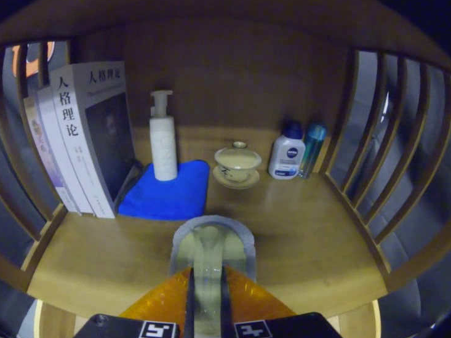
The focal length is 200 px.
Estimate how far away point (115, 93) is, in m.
0.25
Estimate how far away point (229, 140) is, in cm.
37.4
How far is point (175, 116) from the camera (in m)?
0.34
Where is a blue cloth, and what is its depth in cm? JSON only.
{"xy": [159, 201], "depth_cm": 30.4}
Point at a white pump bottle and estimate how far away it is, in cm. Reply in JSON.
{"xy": [162, 122], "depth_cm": 29.9}
